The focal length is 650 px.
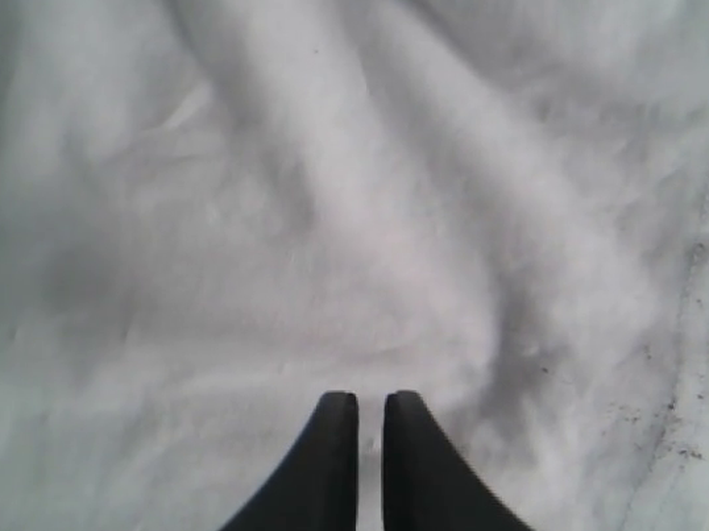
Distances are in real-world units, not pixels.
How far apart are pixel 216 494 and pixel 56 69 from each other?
0.128 meters

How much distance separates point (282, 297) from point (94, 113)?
0.074 meters

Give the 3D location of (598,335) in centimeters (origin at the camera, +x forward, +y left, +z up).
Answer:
(16.5, -6.2, -1.8)

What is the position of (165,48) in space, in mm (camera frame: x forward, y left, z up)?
(182, 52, 60)

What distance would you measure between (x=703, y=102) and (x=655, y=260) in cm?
4.1

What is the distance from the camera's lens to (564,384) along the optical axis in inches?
6.56

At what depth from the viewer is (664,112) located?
0.161 metres

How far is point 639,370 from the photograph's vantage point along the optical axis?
164 mm

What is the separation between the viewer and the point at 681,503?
0.534 ft

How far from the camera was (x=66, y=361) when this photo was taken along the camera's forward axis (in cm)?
18.8

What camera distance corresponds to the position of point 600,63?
16.3 centimetres

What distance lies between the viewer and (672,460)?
16.3 centimetres

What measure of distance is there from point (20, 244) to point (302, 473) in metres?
0.139

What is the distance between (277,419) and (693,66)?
0.140 meters

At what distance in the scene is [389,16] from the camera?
0.172 metres

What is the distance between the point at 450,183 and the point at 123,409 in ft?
0.362

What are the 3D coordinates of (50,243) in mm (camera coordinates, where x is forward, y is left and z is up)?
(188, 86, 6)

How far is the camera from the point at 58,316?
188 millimetres
